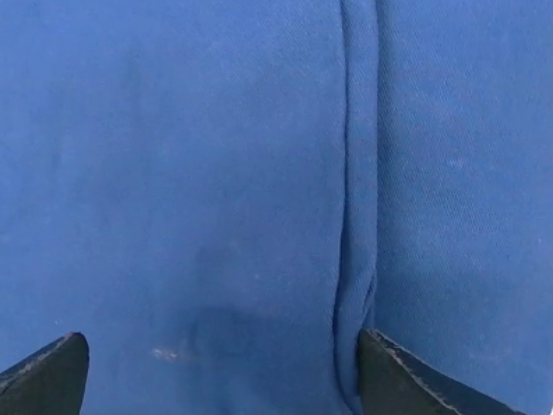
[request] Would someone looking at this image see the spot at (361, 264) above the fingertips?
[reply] Yes
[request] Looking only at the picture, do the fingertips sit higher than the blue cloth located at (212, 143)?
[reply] No
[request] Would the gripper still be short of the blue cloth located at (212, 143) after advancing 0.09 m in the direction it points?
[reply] No
